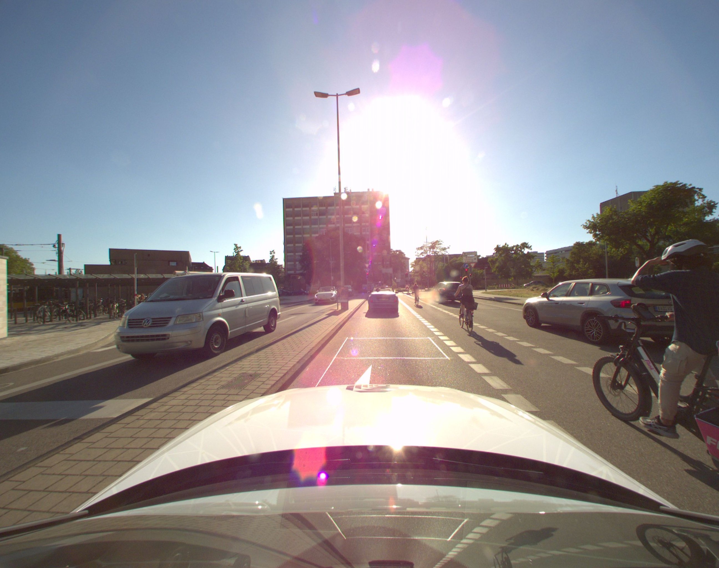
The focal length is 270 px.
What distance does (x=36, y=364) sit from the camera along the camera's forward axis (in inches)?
237

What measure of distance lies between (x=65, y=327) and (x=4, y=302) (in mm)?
4057

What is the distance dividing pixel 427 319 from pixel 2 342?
47.0 feet

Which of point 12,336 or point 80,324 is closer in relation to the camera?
point 12,336

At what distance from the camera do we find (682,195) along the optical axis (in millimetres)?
26584

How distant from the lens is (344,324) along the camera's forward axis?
33.0 feet

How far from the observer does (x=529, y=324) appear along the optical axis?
382 inches

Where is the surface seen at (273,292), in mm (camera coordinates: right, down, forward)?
(-3194, 350, 9438)

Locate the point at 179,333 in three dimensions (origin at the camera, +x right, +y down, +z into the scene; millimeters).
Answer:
(-3811, 1038, 5550)

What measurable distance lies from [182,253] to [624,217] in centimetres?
5764

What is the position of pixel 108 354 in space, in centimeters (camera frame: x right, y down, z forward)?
(-640, 176, 672)

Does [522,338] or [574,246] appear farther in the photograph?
[574,246]

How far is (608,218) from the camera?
3104 centimetres

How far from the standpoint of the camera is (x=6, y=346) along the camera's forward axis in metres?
7.89

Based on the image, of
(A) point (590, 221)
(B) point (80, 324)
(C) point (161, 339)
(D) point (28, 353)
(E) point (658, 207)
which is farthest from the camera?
(A) point (590, 221)

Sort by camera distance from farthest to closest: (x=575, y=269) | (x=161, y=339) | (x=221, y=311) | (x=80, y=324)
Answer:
(x=575, y=269) > (x=80, y=324) > (x=221, y=311) > (x=161, y=339)

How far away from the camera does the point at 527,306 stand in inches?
379

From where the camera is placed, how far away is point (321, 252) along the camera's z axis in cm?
8000

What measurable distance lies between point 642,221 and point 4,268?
4625 centimetres

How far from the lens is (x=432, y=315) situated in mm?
12770

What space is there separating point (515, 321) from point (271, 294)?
935 centimetres

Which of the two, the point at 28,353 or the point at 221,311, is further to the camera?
the point at 28,353

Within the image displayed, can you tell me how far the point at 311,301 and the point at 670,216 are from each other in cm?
3767
